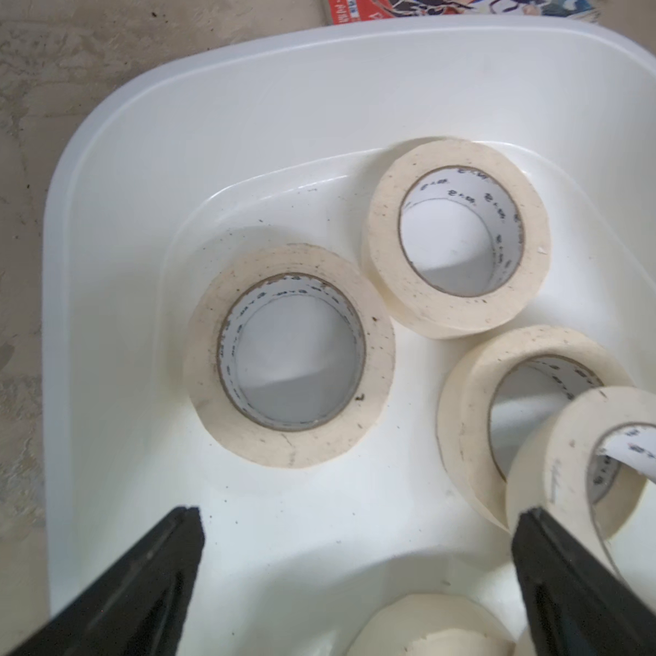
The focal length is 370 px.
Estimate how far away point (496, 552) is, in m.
0.219
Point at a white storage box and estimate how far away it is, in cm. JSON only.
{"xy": [238, 153], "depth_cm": 22.4}
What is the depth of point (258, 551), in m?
0.206
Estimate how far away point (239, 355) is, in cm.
22.5
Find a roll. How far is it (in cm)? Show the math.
Position in the image: (461, 171)
Opposite edges: (402, 156), (507, 321)
Size in the image = sqrt((507 - 402)**2 + (321 - 156)**2) = 196 px
Physical size ~ 11.2 cm
Depth = focal length * physical size / size in the image = 370 * 11.2 / 196 = 21.1 cm
